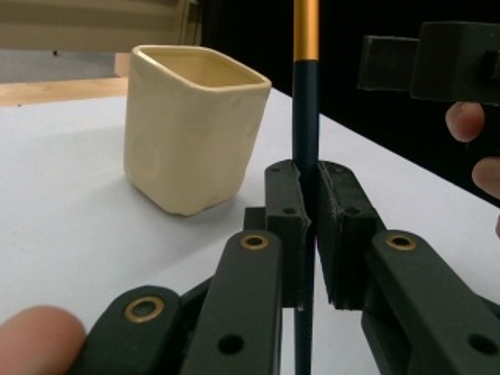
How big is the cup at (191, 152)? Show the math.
Actual span ~ 14.1 cm
Edges: (186, 215), (202, 47)
Span in pixels = sqrt((202 - 186)**2 + (215 - 47)**2) = 169 px
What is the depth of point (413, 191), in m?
0.43
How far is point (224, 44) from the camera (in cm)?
145.0
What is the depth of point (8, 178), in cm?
25.7
